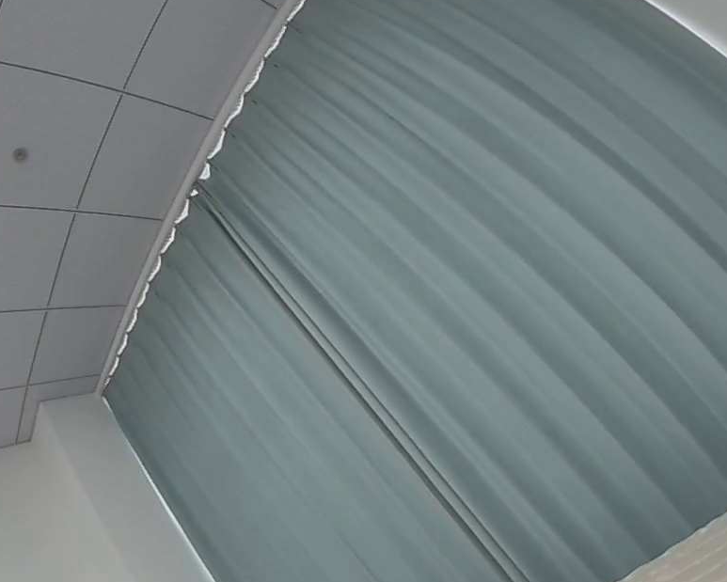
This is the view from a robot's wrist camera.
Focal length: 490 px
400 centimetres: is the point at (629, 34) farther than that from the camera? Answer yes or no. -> No
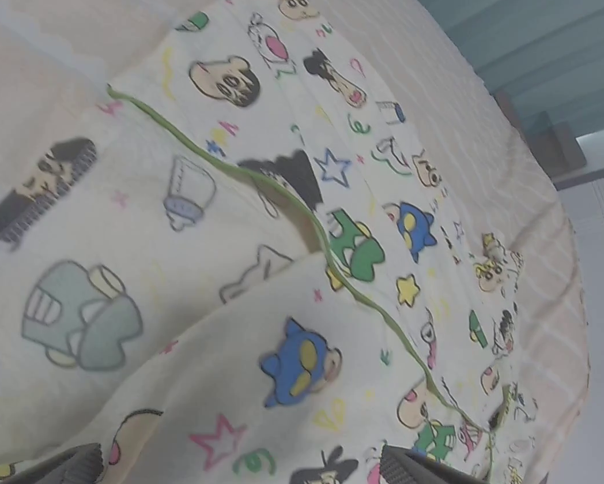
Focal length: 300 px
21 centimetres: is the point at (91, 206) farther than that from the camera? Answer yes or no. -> No
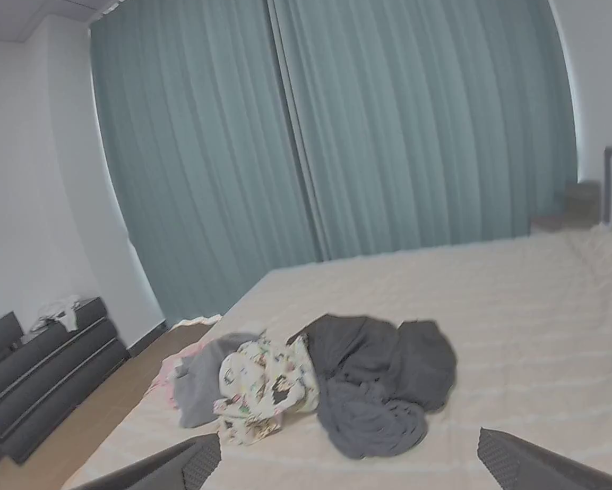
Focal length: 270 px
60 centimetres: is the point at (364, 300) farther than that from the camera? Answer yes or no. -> Yes
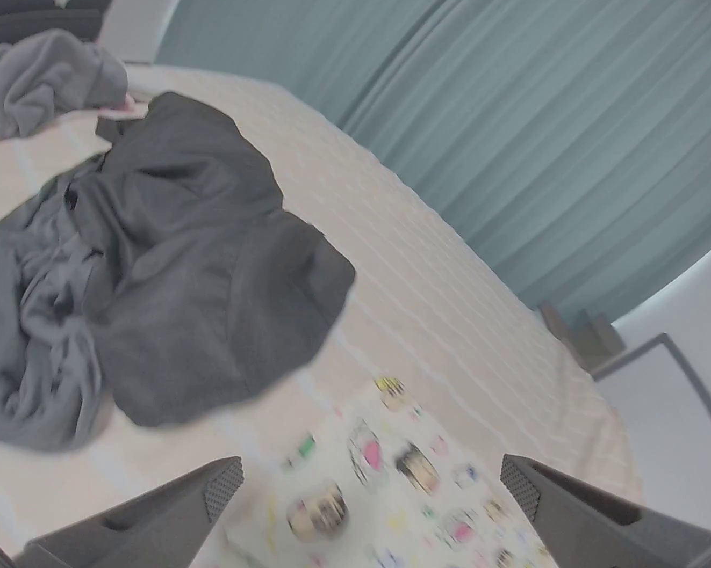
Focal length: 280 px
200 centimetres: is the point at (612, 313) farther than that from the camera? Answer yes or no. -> No
